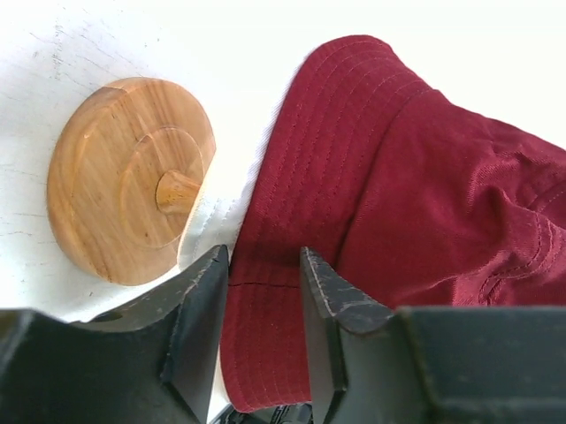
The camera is 19.1 cm above the tabletop.
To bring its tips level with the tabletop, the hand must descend 14.0 cm.
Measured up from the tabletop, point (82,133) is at 1.5 cm.
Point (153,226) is 2.5 cm above the tabletop.
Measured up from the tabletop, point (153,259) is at 2.3 cm.
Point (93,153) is 1.9 cm above the tabletop.
